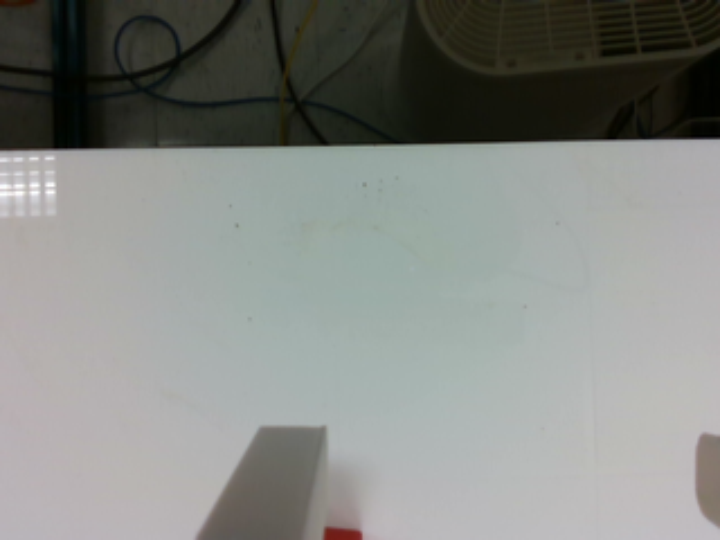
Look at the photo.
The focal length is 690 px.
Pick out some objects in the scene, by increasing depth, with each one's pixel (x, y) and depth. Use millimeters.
1. beige plastic machine: [464, 68]; 798 mm
2. black cable: [219, 28]; 1224 mm
3. black cable: [304, 115]; 1233 mm

